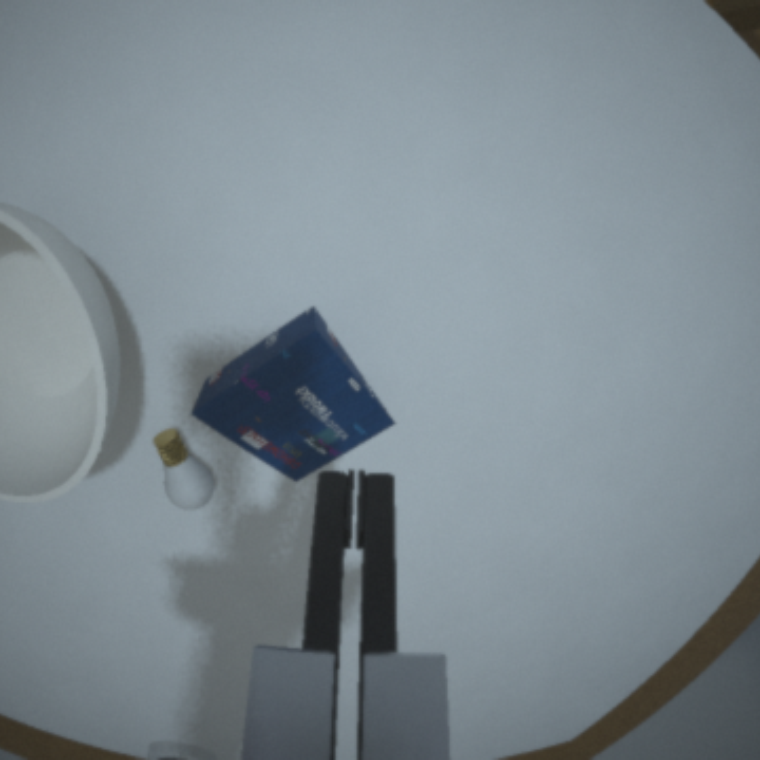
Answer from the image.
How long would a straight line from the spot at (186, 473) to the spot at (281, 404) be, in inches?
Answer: 2.4
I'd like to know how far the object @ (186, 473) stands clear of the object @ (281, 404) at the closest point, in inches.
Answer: 0.9
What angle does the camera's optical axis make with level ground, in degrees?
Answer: 63
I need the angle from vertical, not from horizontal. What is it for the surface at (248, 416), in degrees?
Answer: 65
